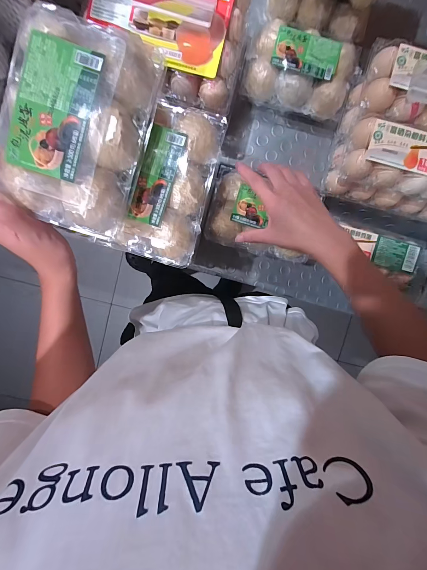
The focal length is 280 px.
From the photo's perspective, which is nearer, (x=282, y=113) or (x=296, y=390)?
(x=296, y=390)

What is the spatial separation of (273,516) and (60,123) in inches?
12.16

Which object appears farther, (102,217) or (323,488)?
(102,217)

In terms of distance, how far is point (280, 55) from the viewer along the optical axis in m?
0.43

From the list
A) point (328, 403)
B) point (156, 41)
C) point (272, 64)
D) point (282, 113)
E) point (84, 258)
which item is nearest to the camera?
point (328, 403)

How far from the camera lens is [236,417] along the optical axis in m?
0.22

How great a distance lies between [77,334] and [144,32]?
1.338 ft

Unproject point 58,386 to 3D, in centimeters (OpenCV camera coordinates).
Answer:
(-18.6, 12.2, 33.2)

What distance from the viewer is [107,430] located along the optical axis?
204 millimetres

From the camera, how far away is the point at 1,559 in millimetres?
145

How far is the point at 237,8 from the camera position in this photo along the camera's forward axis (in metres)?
0.38

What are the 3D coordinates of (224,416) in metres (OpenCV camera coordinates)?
(0.009, 0.103, 0.217)

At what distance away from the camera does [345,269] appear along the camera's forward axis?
1.073 ft

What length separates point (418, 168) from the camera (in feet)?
1.27

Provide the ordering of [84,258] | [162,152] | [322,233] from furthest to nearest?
1. [84,258]
2. [322,233]
3. [162,152]

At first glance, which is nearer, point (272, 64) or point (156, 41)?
point (156, 41)

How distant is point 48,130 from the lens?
219 millimetres

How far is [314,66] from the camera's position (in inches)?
16.61

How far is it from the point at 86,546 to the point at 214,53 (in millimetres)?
508

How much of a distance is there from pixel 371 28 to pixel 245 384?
1.933ft

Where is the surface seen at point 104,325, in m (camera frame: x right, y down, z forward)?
(-0.516, 0.191, 1.305)

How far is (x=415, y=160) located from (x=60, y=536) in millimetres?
533

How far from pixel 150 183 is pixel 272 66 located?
31.1 cm
